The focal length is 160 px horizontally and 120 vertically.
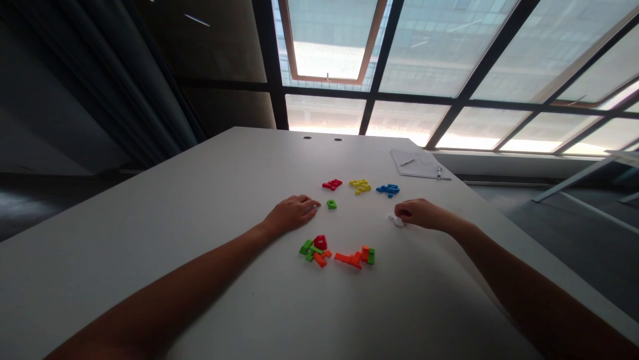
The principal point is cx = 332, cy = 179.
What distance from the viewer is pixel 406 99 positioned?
1413mm

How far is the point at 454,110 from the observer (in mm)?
1459

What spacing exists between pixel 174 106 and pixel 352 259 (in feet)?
6.249

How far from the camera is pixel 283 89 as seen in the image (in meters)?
1.296

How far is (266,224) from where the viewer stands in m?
0.359

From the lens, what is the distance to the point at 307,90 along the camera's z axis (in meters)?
1.325

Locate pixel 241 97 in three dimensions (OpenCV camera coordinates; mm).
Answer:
(-757, -913, 1302)

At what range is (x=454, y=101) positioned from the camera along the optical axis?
1419 millimetres

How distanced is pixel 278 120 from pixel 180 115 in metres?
0.789

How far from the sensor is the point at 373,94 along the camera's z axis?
51.59 inches

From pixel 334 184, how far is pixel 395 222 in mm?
245

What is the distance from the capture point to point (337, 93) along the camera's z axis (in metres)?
1.358

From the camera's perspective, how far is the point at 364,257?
0.337 meters

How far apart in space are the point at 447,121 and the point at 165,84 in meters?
2.405

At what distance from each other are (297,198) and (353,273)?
256 millimetres

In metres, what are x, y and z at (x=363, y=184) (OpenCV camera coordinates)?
(0.113, 0.023, 0.572)

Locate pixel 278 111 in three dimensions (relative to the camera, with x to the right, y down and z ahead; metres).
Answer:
(-0.494, -0.835, 1.432)
